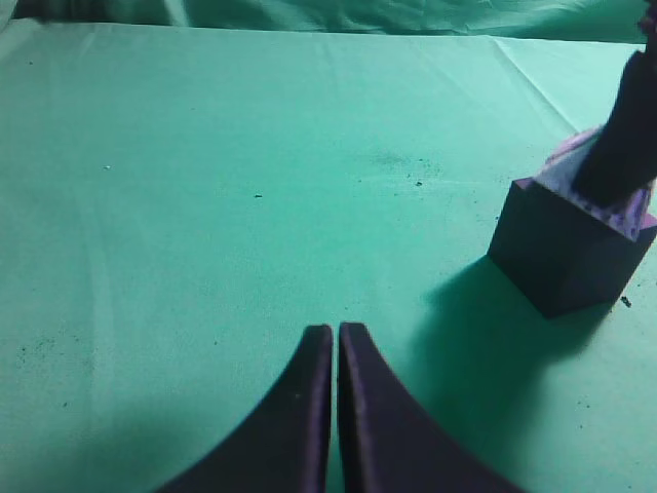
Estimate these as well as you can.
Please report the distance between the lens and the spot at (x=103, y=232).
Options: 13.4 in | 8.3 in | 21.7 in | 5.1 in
13.4 in

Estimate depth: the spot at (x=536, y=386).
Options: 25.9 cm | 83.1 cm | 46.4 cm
25.9 cm

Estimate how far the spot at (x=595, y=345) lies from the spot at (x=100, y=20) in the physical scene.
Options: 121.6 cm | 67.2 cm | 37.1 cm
67.2 cm

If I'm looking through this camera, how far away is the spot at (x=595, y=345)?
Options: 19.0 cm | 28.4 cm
28.4 cm

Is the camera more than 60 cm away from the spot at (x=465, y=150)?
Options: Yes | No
No

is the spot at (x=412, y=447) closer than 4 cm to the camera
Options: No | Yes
No

